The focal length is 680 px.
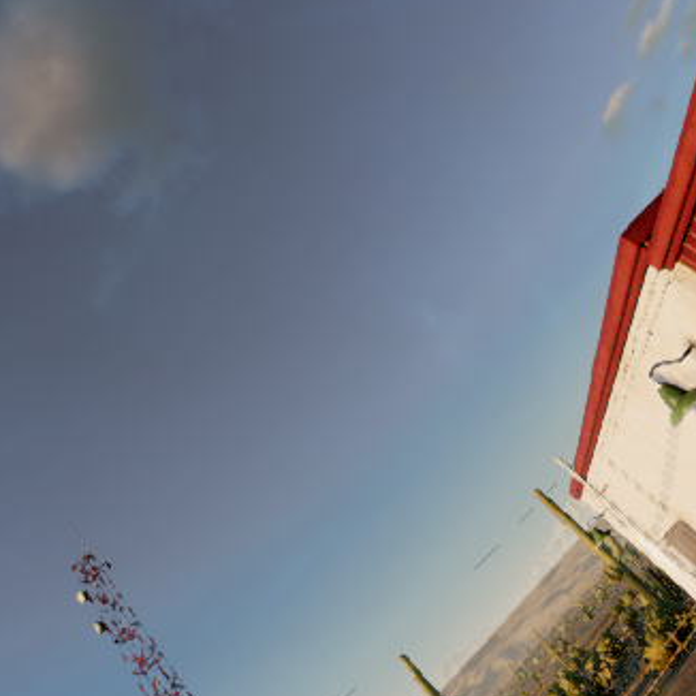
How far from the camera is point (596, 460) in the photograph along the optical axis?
1147 centimetres

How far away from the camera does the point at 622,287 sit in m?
5.83

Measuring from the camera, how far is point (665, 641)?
25453mm

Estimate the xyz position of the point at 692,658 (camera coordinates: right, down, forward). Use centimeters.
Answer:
(1205, 1036, 2378)

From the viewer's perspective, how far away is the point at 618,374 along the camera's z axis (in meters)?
7.76

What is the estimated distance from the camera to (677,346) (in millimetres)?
6076

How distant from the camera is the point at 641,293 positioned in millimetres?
5831

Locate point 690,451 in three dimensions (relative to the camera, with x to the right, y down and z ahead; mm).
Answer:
(4088, 1151, 7832)

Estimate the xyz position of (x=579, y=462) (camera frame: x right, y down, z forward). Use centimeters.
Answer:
(426, 193, 1212)

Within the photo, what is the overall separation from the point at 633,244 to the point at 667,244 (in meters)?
0.39

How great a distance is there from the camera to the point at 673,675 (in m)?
25.0

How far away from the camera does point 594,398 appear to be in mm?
8787

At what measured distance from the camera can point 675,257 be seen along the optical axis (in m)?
4.87
